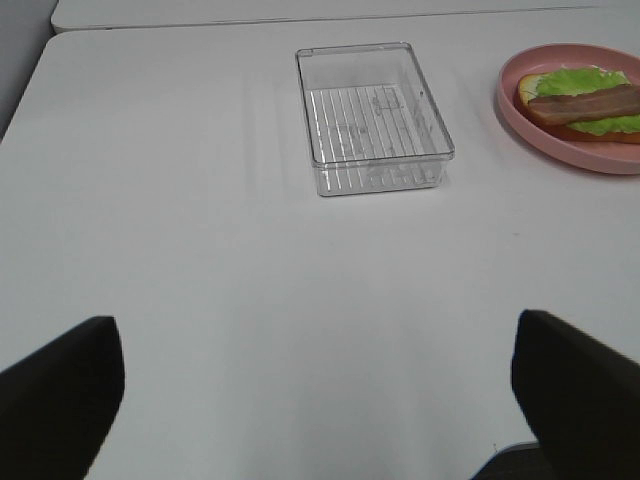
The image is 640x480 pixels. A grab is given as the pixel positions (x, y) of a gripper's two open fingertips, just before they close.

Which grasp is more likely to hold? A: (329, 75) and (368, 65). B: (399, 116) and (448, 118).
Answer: B

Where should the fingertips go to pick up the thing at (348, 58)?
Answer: [[398, 112], [441, 106]]

